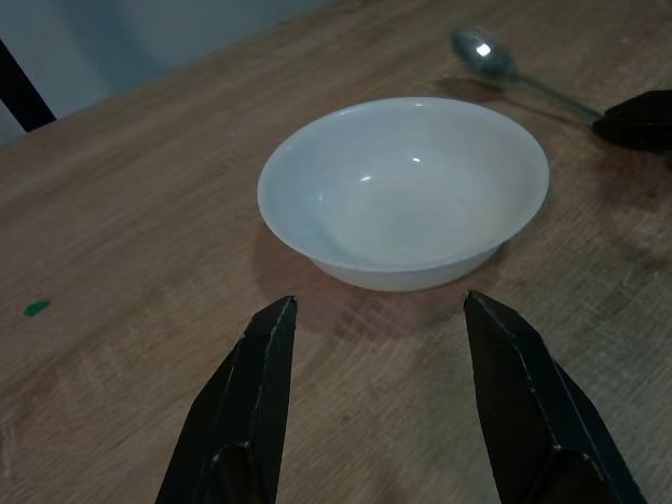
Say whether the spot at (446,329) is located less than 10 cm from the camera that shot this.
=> No.
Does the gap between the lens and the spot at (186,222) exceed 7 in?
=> Yes.
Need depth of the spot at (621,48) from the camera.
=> 38.0 cm.
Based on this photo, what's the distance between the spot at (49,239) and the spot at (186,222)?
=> 10.0 cm.
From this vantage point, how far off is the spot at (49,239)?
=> 30.7 cm.
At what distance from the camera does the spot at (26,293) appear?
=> 27.2 cm.
